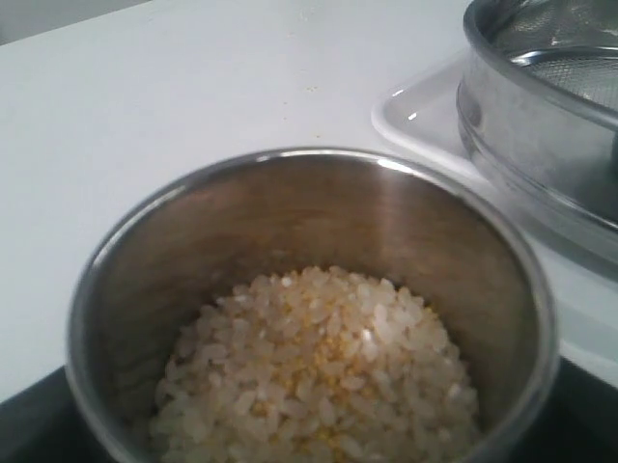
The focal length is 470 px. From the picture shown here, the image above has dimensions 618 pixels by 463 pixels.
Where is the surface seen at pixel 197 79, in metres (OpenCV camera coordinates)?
(-0.069, -0.082, 0.298)

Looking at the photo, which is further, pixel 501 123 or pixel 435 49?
pixel 435 49

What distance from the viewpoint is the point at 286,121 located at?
0.256 m

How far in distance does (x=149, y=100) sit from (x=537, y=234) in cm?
21.6

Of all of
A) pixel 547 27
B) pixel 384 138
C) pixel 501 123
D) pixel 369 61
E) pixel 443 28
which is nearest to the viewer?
pixel 501 123

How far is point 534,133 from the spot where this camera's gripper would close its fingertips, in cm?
9.9

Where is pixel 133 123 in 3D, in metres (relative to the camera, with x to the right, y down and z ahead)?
(-0.094, -0.047, 0.257)

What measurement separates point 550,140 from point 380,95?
0.134m

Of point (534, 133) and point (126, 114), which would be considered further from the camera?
point (126, 114)

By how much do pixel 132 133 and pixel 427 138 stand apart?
5.91 inches

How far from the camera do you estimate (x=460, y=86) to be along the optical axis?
210 mm

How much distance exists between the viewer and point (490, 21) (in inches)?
8.77

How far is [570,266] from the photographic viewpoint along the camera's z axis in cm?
17.4

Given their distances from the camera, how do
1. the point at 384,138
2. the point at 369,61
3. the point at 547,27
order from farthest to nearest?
the point at 369,61 → the point at 547,27 → the point at 384,138

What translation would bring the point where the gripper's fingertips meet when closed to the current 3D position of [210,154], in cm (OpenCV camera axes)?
(-4.9, -5.9, 11.3)

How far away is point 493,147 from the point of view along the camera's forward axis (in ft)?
0.581

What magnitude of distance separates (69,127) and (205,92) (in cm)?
7.7

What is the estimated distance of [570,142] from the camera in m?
0.146

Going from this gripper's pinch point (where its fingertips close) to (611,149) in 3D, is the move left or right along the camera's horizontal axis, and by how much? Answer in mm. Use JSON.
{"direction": "right", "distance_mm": 85}

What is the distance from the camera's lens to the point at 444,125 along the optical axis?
0.772ft

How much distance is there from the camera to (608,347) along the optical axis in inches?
5.83

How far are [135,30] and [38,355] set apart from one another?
290 millimetres

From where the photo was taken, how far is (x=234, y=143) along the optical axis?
0.240 m

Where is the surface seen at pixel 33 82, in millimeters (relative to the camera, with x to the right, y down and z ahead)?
(-171, -80, 300)

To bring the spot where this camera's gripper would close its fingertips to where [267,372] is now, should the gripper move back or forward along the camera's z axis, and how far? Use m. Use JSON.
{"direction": "back", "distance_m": 0.034}

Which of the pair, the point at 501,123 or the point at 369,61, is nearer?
the point at 501,123

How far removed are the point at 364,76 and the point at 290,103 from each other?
56 millimetres
